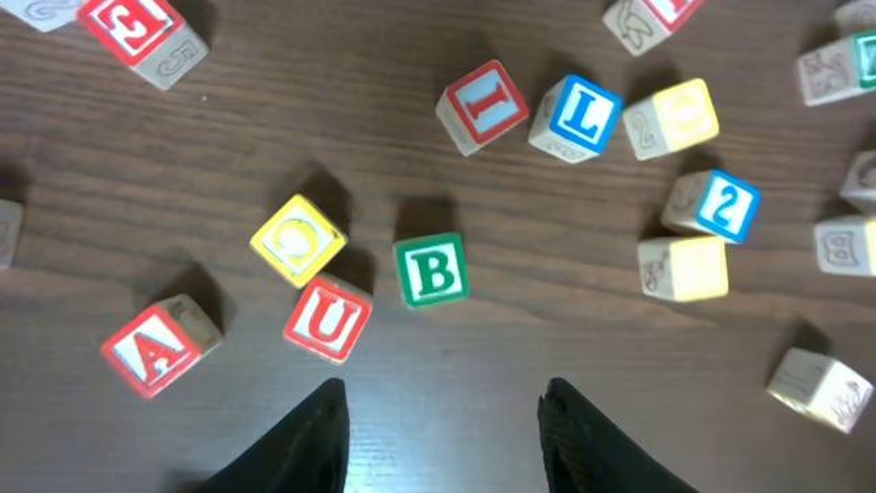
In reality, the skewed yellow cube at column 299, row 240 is 30 mm wide.
